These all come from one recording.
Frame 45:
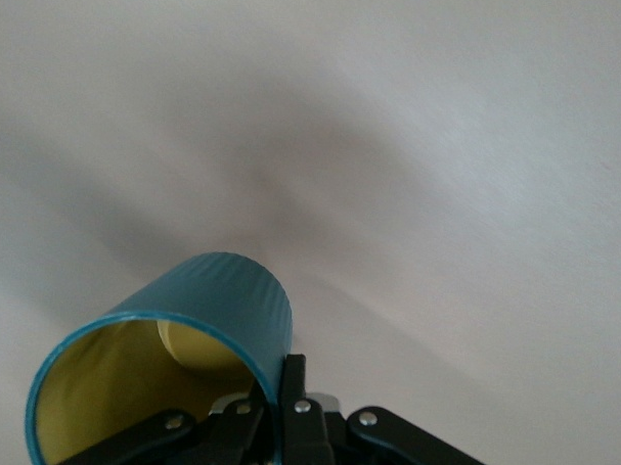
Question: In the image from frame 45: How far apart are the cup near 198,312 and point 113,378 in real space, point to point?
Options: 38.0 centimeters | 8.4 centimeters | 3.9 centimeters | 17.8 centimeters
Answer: 8.4 centimeters

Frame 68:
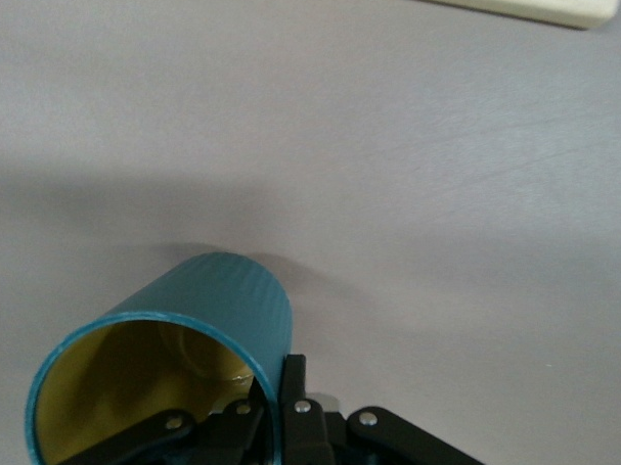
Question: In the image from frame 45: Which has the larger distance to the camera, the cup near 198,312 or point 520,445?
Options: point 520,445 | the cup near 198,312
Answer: point 520,445

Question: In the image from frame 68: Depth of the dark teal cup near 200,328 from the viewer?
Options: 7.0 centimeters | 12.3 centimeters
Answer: 12.3 centimeters

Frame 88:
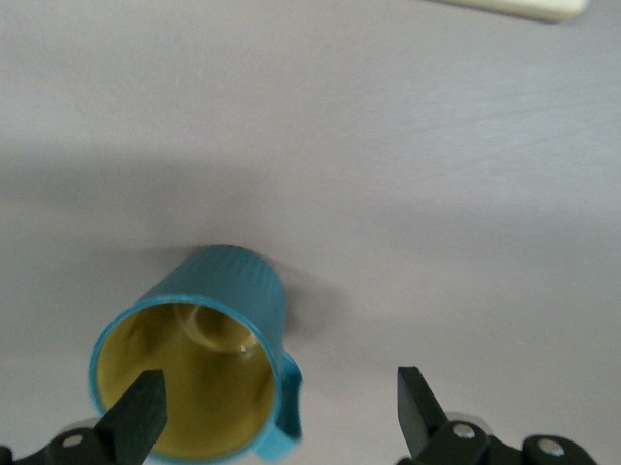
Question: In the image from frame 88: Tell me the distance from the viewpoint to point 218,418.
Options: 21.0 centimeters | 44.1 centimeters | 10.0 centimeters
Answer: 21.0 centimeters

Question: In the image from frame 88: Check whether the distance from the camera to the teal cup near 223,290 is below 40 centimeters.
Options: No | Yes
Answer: Yes

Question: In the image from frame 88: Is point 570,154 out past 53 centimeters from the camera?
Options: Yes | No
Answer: No

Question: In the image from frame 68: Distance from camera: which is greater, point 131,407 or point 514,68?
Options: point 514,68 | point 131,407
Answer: point 514,68

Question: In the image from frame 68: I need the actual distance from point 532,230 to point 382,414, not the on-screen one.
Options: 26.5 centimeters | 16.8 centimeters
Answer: 16.8 centimeters

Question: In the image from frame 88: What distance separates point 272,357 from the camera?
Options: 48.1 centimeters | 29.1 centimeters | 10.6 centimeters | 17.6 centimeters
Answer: 17.6 centimeters

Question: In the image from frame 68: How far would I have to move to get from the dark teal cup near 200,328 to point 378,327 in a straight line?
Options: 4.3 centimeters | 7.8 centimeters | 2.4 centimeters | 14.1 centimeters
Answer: 14.1 centimeters

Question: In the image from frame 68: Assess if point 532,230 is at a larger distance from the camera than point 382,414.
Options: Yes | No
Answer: Yes

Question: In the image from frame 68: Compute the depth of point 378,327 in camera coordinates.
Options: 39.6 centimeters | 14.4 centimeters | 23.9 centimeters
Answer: 23.9 centimeters

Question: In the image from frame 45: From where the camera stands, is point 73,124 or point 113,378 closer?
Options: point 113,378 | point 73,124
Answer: point 113,378

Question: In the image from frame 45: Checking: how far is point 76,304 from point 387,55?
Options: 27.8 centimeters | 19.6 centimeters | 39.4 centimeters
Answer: 27.8 centimeters

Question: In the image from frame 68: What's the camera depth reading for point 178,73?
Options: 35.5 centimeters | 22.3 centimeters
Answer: 22.3 centimeters

